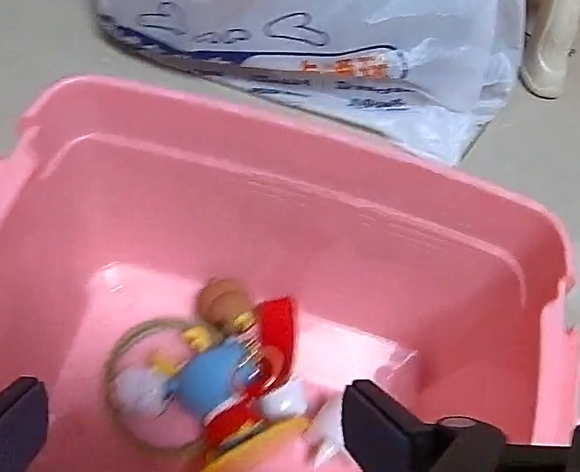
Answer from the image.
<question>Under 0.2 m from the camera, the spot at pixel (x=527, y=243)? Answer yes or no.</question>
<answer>no</answer>
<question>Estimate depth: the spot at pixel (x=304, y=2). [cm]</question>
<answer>44.5 cm</answer>
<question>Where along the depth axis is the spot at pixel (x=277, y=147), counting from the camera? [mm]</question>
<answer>307 mm</answer>
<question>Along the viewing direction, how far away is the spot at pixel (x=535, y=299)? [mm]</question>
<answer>298 mm</answer>
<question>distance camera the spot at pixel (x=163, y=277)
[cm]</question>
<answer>40.9 cm</answer>
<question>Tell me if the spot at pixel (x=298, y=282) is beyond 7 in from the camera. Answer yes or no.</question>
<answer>yes</answer>
